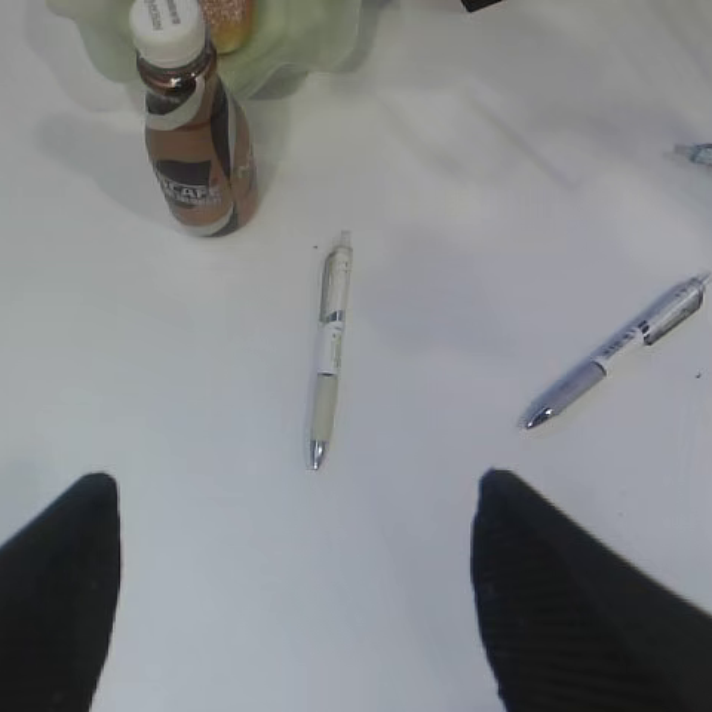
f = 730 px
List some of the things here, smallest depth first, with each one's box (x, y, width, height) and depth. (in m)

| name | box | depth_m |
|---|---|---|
| brown bottle | [131, 0, 127, 236] | 0.369 |
| white pen | [309, 231, 44, 239] | 0.441 |
| green plastic bag | [47, 0, 315, 98] | 0.506 |

